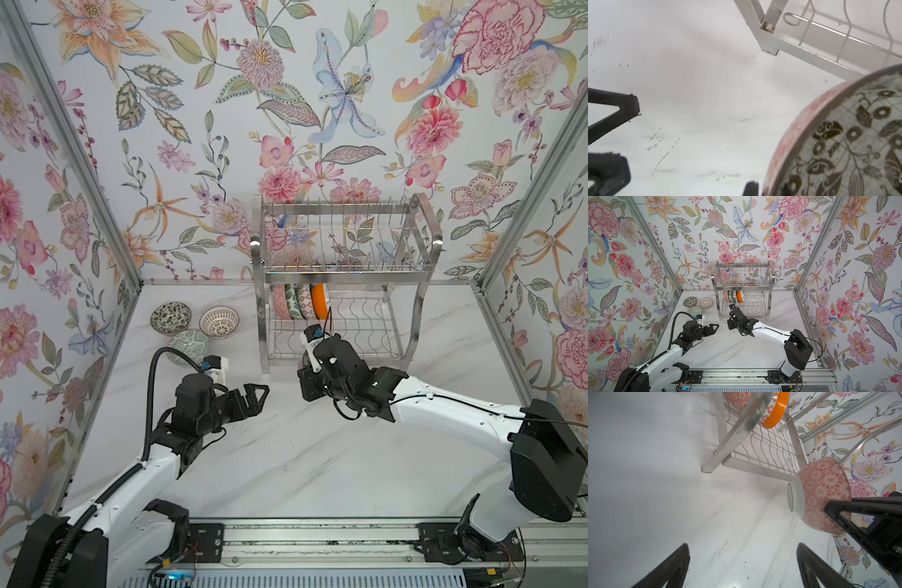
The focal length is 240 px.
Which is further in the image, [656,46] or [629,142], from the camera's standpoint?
[656,46]

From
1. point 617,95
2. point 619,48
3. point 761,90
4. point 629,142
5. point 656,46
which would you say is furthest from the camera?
point 619,48

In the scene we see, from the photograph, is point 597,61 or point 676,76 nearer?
point 676,76

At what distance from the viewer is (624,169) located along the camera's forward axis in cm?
13.8

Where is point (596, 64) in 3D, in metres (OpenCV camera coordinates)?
(-0.215, -0.048, 0.366)

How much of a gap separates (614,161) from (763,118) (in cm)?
15.7

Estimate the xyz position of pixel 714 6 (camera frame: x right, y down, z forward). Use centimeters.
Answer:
(-4.2, -11.9, 32.2)

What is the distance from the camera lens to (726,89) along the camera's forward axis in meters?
0.288

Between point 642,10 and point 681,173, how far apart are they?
0.763 ft

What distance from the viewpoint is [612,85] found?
34.6cm

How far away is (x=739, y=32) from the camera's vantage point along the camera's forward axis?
0.982 feet

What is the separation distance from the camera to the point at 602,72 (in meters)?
0.358

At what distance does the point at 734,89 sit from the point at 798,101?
75 millimetres

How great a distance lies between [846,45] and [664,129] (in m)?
0.229

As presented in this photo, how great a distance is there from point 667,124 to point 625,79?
0.094 m

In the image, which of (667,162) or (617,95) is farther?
(667,162)

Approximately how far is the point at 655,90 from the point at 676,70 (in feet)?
0.116

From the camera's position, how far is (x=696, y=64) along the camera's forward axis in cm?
30.9

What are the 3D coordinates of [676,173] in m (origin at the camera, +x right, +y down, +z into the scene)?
(-0.074, 0.074, 0.285)

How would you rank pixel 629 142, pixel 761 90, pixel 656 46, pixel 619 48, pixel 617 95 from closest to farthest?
pixel 617 95 < pixel 761 90 < pixel 629 142 < pixel 656 46 < pixel 619 48

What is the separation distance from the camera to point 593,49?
0.376 m

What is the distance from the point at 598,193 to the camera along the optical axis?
134 mm

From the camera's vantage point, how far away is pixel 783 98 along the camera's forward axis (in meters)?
0.263
